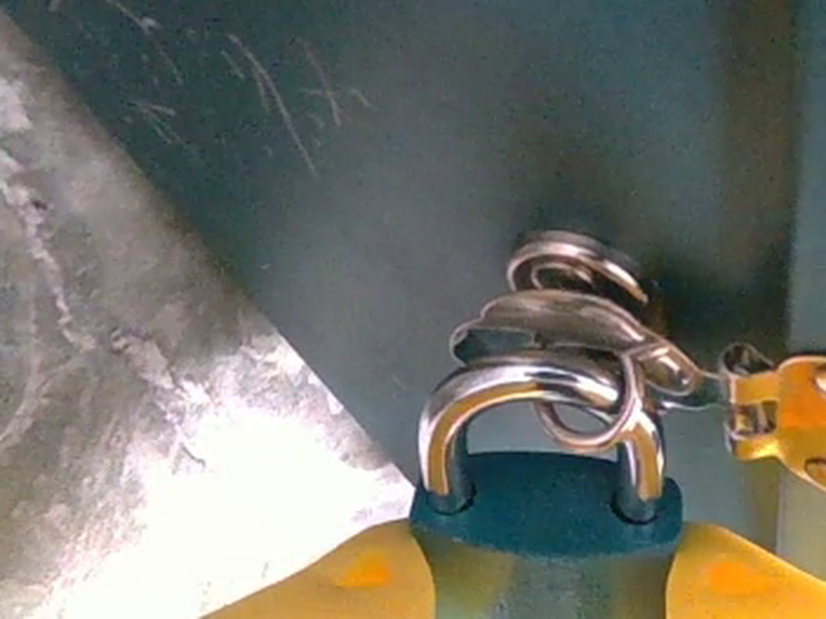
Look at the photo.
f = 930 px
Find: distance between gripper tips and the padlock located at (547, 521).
I'd put it at 13 mm.

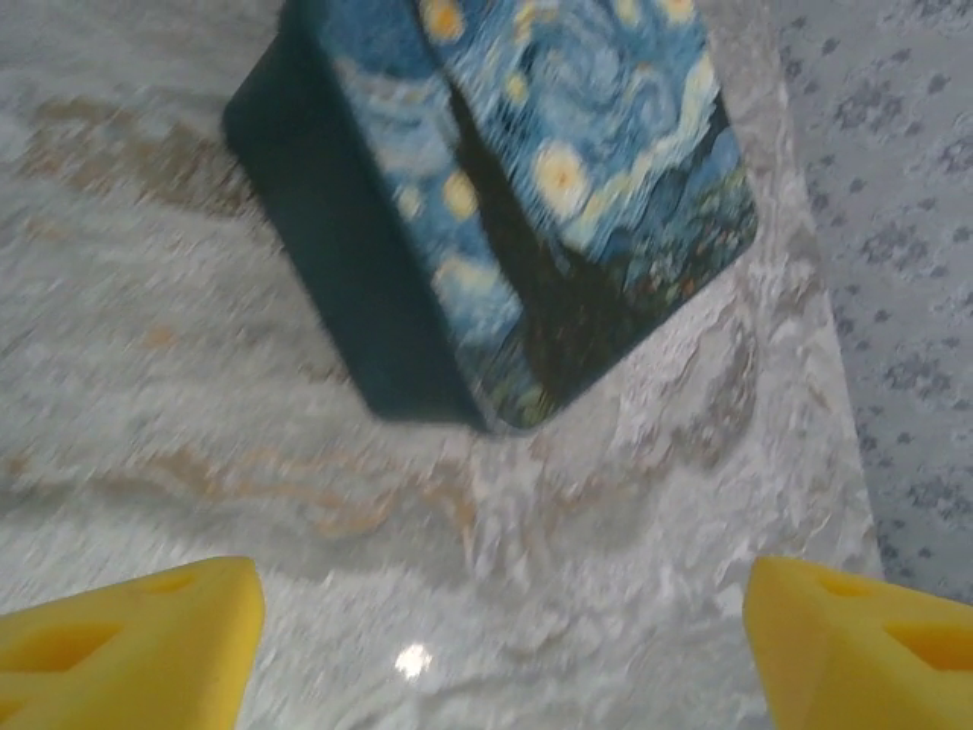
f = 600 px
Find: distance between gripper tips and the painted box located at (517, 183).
I'd put it at 112 mm.

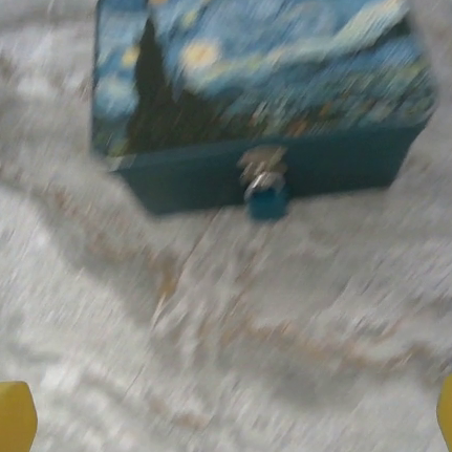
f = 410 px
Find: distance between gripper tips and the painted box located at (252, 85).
I'd put it at 160 mm.

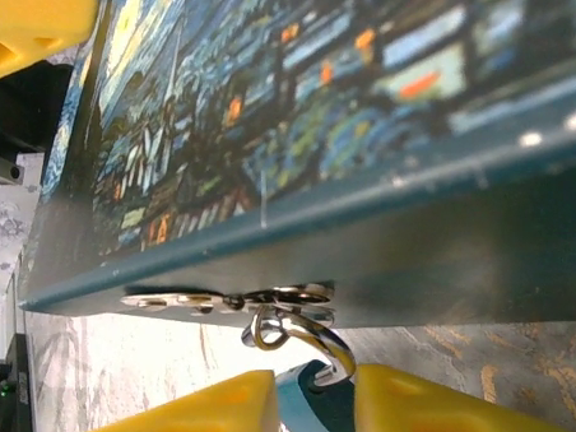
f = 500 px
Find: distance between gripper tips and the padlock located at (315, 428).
I'd put it at 17 mm.

